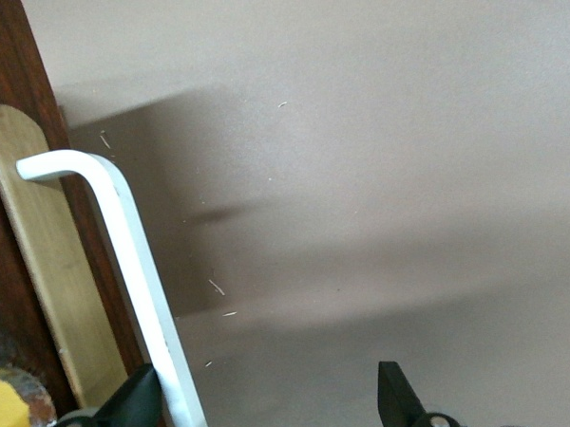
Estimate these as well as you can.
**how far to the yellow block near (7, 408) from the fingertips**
9.7 cm

